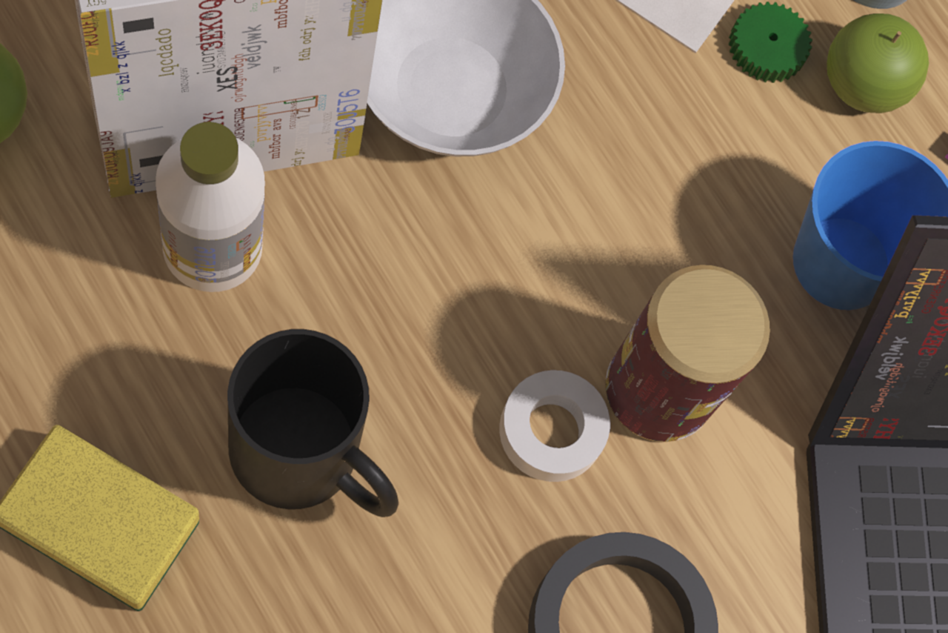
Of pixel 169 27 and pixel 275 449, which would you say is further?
pixel 275 449

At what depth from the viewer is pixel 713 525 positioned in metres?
1.01

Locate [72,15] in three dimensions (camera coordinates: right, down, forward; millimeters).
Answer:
(-245, -183, 1072)

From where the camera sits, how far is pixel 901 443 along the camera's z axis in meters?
1.03

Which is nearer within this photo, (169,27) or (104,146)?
(169,27)

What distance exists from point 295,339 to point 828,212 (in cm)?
35.5

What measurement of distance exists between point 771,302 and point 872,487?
128 mm

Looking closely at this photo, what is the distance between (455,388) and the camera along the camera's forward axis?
102.2 centimetres

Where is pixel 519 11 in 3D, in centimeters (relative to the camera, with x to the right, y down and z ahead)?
(2.8, -18.7, 107.8)

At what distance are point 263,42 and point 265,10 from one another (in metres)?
0.03

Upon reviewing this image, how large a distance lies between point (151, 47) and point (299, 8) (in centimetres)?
7.7

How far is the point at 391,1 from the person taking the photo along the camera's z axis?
106.7cm

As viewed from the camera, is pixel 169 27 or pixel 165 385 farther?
pixel 165 385

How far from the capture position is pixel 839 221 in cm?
108.6

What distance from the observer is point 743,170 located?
109.4 centimetres

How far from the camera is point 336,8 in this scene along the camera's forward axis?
887mm

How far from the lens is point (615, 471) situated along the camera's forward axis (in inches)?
40.04
